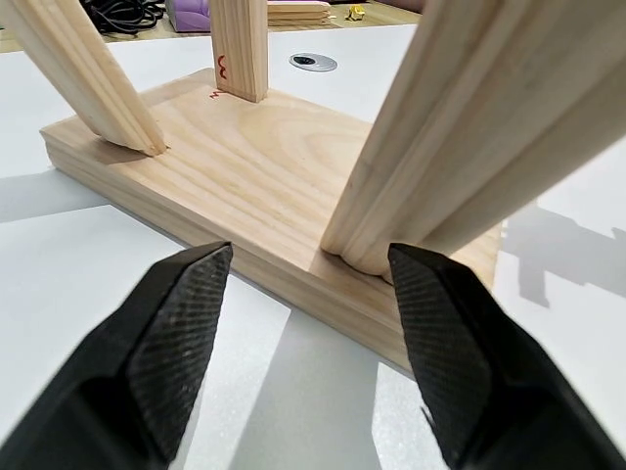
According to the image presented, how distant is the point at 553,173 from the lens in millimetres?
67

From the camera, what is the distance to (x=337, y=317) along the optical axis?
0.13 metres

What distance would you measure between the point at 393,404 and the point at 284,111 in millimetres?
197

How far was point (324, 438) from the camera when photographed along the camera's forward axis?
4.03 inches

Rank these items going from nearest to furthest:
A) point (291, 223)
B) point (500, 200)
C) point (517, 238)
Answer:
point (500, 200) < point (291, 223) < point (517, 238)

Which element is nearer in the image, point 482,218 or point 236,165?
point 482,218

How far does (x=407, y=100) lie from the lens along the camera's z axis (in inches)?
2.85

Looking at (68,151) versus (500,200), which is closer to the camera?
(500,200)

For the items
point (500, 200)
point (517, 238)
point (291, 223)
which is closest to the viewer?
point (500, 200)

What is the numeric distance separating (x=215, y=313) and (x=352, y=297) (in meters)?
0.05

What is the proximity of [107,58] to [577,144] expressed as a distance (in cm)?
16.8

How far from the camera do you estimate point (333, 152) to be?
0.19m

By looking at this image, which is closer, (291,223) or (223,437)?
(223,437)

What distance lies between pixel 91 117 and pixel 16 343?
0.351 feet

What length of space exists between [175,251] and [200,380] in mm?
85

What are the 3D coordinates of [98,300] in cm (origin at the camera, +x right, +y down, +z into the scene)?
(-9.0, 2.4, 12.5)

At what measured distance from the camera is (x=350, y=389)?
0.11 meters

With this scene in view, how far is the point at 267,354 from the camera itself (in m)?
0.12

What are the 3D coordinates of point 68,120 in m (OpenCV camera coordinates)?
(-0.142, -0.071, 0.171)

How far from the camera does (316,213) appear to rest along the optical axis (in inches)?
5.74

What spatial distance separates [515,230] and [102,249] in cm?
24.0

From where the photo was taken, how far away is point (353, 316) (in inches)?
4.76

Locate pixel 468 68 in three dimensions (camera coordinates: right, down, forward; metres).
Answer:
(0.033, -0.037, 0.062)
